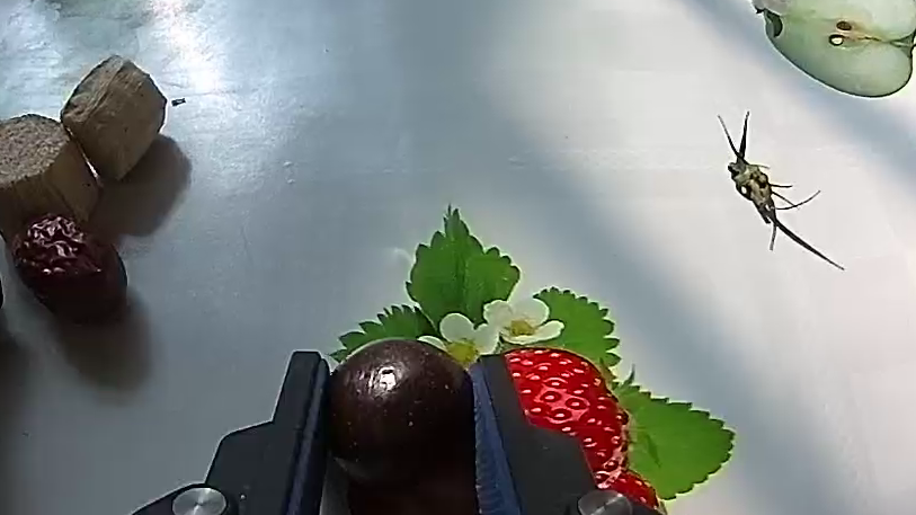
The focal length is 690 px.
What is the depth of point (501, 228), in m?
0.156
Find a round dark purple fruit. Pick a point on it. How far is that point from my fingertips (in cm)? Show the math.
Where the fingertips would meet: pixel (396, 384), depth ≈ 12.9 cm
Round dark purple fruit: pixel (398, 399), depth ≈ 10.8 cm
Ahead = object depth - fingertip depth = 10.8 - 12.9 = -2.1 cm
Right of the fingertips ≈ 0.0 cm
Down from the fingertips ≈ -0.3 cm
Straight-line distance = sqrt(ahead^2 + right^2 + down^2) = sqrt((-2.1)^2 + 0.0^2 + (-0.3)^2) = 2.1 cm
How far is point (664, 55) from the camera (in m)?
0.191
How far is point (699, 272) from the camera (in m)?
0.144
